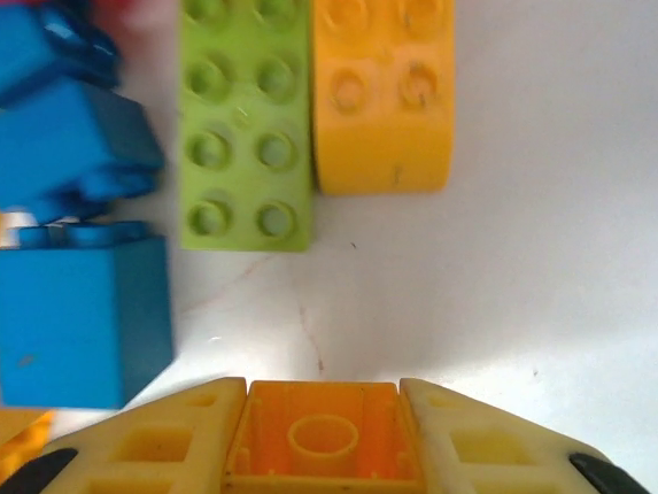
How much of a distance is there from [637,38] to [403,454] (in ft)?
0.38

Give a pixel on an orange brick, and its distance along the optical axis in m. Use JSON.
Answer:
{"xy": [384, 82], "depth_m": 0.103}

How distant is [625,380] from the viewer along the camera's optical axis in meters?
0.12

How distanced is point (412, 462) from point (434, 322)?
58mm

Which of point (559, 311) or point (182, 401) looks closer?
point (182, 401)

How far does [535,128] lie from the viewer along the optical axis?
0.12 m

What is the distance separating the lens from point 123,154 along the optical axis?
104 millimetres

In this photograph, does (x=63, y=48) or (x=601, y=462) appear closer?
(x=601, y=462)

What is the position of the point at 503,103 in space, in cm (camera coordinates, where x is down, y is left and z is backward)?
(-3.8, -4.6, -11.9)

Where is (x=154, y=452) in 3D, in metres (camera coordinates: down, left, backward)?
(0.034, 0.029, -0.073)

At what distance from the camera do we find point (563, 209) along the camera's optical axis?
0.12 m

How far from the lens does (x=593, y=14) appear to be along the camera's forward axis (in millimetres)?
115

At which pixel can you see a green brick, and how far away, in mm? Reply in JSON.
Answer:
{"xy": [247, 115], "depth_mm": 105}

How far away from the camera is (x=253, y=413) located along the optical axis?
0.09 metres

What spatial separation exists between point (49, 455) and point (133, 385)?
0.05 metres

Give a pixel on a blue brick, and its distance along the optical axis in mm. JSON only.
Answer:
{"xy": [79, 316], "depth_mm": 102}

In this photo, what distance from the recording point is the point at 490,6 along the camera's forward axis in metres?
0.12

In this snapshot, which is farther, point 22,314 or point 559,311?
point 559,311

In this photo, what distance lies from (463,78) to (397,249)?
1.90 inches

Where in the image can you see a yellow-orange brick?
(322,448)

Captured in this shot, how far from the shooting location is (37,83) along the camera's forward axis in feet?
0.33
